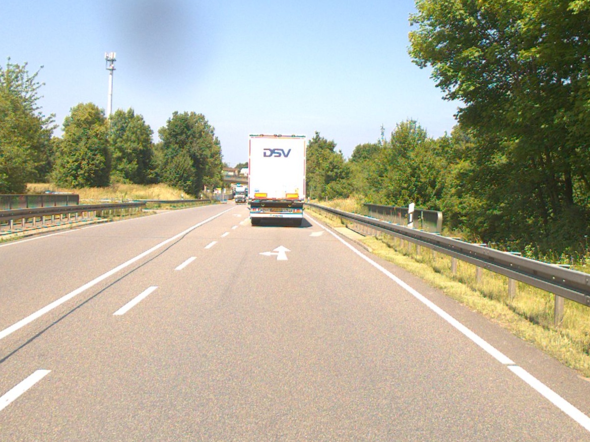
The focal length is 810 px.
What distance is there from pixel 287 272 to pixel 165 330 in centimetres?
663

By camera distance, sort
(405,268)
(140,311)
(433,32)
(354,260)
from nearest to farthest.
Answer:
(140,311)
(405,268)
(354,260)
(433,32)

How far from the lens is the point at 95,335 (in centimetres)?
858

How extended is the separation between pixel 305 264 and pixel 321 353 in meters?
9.57

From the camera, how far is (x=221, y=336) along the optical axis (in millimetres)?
8605

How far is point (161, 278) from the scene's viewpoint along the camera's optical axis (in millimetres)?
14017

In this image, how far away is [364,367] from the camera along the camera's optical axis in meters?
7.24

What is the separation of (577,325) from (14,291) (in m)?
7.88

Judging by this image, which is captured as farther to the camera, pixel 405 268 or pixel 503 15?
pixel 503 15

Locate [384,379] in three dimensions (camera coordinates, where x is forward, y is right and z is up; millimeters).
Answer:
(6716, 735, -1239)

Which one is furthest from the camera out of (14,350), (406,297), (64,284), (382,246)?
(382,246)

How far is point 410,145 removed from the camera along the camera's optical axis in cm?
4673

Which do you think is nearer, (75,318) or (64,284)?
(75,318)

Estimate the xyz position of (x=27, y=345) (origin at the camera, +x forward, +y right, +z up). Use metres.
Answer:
(7.99, -2.60, -1.15)

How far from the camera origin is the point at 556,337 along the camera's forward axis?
28.3ft

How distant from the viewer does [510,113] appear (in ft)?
70.2

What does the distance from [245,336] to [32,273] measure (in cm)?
723

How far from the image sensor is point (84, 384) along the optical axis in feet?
21.2

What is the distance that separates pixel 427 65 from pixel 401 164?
19898mm

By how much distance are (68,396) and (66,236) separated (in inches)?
810

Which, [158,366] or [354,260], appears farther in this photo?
[354,260]

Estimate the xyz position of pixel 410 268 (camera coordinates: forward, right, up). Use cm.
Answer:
(1633, 231, -91)

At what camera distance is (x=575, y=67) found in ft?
66.3
